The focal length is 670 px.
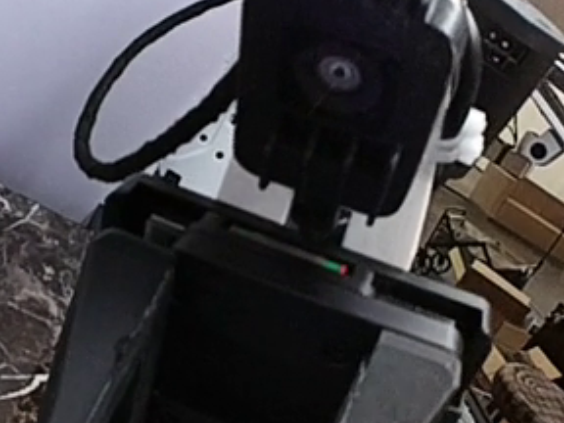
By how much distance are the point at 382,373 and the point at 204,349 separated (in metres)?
0.05

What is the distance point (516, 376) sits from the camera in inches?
60.39

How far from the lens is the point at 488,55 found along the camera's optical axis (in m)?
0.19

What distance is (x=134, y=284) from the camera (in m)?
0.14

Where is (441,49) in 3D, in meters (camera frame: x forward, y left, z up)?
(0.103, -0.026, 0.025)

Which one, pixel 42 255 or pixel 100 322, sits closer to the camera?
pixel 100 322

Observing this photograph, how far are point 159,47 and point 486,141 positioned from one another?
554mm

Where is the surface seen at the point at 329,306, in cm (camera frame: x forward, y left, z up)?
(14.7, -1.1, -2.1)

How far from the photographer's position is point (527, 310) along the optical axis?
3664 mm

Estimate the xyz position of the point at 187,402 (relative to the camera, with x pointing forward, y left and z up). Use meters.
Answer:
(0.172, 0.024, -0.051)

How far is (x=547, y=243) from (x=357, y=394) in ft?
15.97

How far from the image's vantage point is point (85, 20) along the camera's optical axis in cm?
69.2

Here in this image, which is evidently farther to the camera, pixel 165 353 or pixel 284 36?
pixel 165 353

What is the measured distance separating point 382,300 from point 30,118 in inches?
25.86

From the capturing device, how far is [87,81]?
0.72 m

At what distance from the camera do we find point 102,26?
69.7 centimetres

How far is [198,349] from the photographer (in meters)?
0.16

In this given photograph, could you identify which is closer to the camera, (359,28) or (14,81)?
(359,28)

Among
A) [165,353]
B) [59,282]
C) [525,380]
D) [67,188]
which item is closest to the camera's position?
[165,353]

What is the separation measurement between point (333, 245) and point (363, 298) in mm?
25

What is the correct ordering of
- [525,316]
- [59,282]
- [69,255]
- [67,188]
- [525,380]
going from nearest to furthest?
[59,282] < [69,255] < [67,188] < [525,380] < [525,316]

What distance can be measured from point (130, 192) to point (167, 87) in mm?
578

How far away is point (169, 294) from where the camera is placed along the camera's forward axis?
146mm
